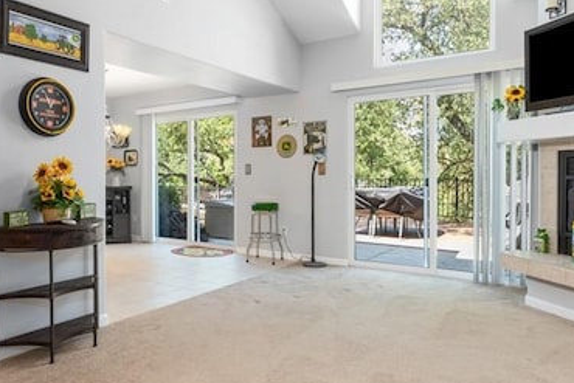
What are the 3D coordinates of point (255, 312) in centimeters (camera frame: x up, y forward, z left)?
(-96, 376, 27)

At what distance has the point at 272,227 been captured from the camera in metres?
6.38

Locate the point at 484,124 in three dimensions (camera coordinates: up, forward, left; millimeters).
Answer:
(676, 5008, -1939)

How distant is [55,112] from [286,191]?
374 cm

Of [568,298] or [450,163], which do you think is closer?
[568,298]

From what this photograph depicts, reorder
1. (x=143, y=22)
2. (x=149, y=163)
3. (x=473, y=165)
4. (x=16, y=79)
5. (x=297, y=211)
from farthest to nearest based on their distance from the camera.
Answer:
(x=149, y=163) > (x=297, y=211) > (x=473, y=165) > (x=143, y=22) > (x=16, y=79)

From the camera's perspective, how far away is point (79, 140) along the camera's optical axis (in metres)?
3.02

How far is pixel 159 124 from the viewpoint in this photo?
25.0 feet

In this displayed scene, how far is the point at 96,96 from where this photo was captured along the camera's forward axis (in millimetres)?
3126

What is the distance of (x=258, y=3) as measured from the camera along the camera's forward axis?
17.1ft

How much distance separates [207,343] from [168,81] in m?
4.70

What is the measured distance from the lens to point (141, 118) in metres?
7.71

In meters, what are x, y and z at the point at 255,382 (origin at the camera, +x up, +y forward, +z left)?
(-1.00, 2.49, 0.18)

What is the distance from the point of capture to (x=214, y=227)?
7.31m

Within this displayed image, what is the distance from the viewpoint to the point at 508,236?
16.6 ft

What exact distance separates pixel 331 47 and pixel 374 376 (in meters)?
4.28

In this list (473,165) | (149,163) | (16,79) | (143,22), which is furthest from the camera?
(149,163)

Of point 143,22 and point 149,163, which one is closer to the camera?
point 143,22

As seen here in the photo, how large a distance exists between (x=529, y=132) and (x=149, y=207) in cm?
555

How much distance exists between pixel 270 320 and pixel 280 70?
10.6ft

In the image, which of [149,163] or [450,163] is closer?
[450,163]

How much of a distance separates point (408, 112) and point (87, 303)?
4029 mm

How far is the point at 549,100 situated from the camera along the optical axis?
13.8 feet
